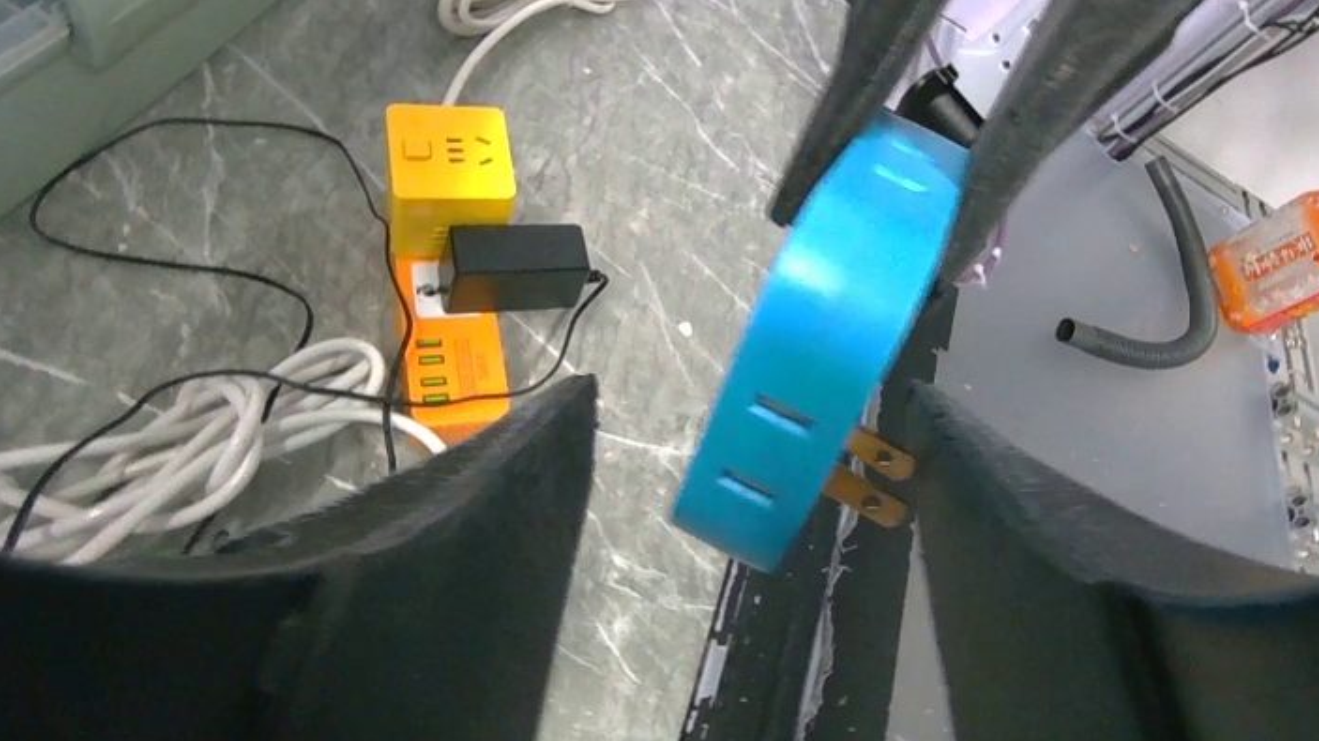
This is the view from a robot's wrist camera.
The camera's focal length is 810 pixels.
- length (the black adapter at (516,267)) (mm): 76
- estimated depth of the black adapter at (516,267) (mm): 419
